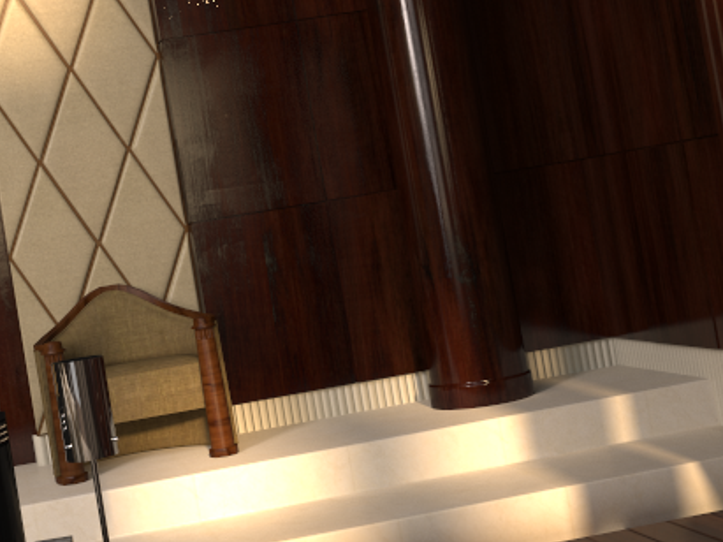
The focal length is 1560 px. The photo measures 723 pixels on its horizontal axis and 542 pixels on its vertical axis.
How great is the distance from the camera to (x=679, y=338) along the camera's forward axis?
4904 millimetres

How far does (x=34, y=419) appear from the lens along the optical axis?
200 inches

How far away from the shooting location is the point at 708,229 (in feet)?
15.1

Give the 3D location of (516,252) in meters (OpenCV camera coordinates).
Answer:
(0.51, -0.06, 5.35)

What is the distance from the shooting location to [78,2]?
5076 millimetres

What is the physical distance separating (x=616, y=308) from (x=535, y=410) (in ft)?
2.58

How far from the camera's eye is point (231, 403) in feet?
15.5

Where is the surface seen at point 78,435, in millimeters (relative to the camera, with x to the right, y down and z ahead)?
(-504, 294, 2765)

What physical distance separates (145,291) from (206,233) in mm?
286

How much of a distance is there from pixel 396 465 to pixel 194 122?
52.2 inches

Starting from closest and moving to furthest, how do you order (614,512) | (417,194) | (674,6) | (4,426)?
(4,426) < (614,512) < (674,6) < (417,194)

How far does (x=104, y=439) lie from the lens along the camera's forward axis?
109 inches

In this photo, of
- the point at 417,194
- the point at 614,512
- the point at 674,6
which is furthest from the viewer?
the point at 417,194

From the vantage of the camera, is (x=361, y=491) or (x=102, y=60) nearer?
(x=361, y=491)

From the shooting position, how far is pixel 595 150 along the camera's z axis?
5250mm

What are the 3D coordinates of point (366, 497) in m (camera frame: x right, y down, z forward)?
(0.01, 0.63, 4.46)

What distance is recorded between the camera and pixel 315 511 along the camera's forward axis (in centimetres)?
436

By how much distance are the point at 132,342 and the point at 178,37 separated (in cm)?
101

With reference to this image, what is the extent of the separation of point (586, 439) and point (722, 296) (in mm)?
568

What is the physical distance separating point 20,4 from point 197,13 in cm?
59

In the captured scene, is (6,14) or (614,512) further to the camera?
(6,14)

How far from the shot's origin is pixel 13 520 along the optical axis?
9.57 ft

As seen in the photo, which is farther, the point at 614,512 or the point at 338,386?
the point at 338,386
